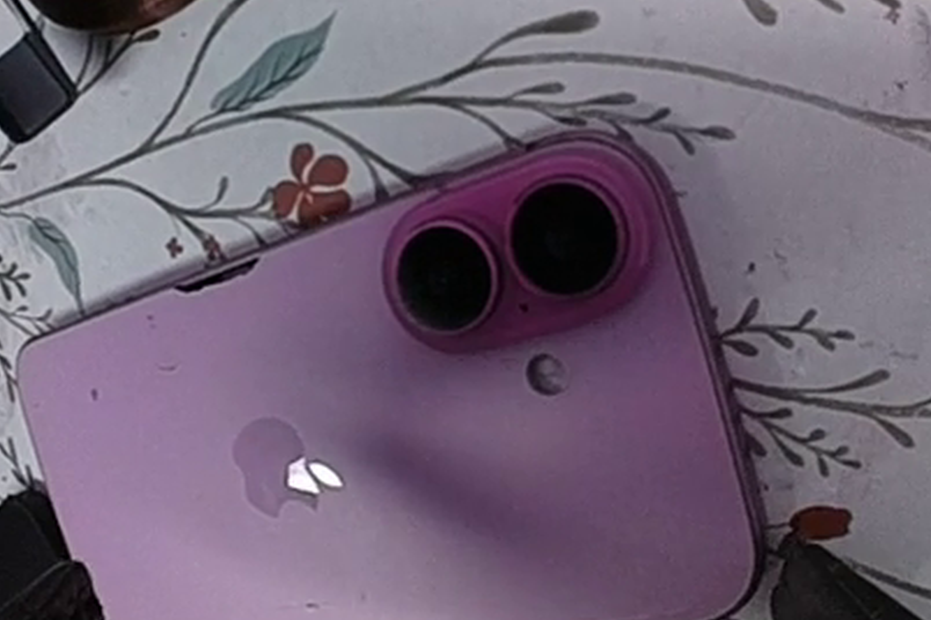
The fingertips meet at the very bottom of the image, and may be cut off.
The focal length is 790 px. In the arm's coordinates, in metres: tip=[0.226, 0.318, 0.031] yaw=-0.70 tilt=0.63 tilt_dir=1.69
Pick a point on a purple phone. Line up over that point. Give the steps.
Purple phone: pixel (434, 429)
Going straight down, the gripper lands at: (494, 557)
Error right in the picture ≈ -0.009 m
Error up in the picture ≈ 0.020 m
Picture right, in the arm's axes = (cos(yaw), sin(yaw)) = (cos(-0.70), sin(-0.70)) = (0.765, -0.644)
Picture up, in the arm's axes = (-sin(yaw), cos(yaw)) = (0.644, 0.765)
Move = error right × picture right + error up × picture up = -0.009 × (0.765, -0.644) + 0.020 × (0.644, 0.765) = (0.006, 0.021) m
Target = tip + move = (0.226, 0.318) + (0.006, 0.021) = (0.232, 0.339) m
Distance to move = √(0.006² + 0.021²) = 0.022 m
Lined up before the move (within 0.02 m)? 0.022 ≥ 0.02, so no
